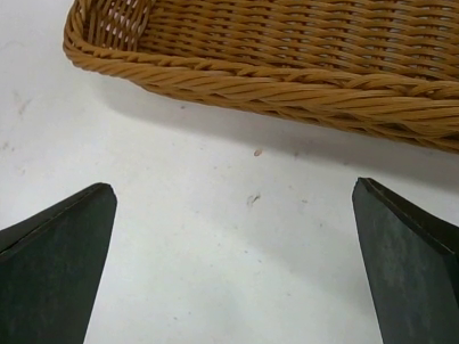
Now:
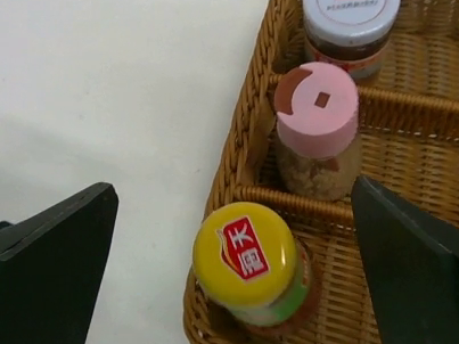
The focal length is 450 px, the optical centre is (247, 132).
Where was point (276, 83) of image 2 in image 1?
out of view
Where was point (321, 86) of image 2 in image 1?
out of view
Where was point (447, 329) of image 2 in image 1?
on the gripper
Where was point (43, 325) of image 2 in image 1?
on the gripper
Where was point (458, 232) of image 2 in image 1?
on the gripper
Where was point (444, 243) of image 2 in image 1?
on the gripper
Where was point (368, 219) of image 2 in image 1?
on the gripper
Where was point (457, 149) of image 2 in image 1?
out of view
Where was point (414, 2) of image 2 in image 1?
out of view
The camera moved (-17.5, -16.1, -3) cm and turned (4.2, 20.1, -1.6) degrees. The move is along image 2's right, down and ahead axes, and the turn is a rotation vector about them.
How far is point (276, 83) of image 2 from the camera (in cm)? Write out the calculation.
In image 1: out of view, so can't triangulate
Estimated depth ≈ 32.1 cm
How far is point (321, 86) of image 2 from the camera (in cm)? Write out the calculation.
In image 1: out of view, so can't triangulate
Estimated depth ≈ 25.3 cm
